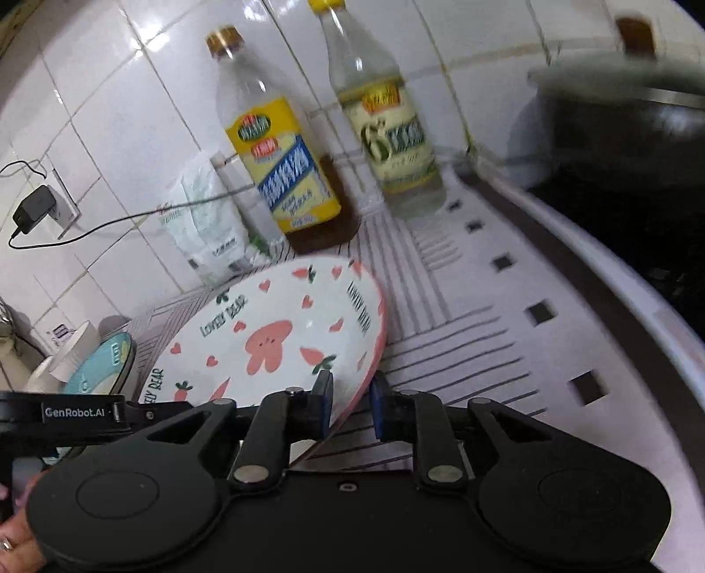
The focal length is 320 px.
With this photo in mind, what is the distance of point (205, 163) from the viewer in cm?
32.7

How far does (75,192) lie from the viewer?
0.342 m

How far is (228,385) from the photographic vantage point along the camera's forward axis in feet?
0.698

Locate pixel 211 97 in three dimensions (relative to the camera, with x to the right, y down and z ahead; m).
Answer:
(-0.156, -0.242, 0.301)

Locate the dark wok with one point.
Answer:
(617, 132)

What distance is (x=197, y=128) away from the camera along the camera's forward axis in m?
0.322

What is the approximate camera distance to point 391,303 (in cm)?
23.0

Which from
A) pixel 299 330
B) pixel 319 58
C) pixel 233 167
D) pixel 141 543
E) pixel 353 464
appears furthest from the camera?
pixel 233 167

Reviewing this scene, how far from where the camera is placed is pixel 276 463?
0.062m

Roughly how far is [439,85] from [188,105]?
0.293 metres

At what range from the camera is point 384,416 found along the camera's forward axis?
3.86 inches

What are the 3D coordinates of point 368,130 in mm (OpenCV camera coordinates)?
(19, -156, 262)

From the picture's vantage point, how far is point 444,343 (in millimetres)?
182

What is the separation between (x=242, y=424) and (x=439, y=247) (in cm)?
21.3

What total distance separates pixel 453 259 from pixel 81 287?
0.583 m

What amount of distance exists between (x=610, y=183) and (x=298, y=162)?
26.3 centimetres

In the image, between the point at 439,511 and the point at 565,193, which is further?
the point at 565,193

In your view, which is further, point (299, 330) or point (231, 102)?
point (231, 102)
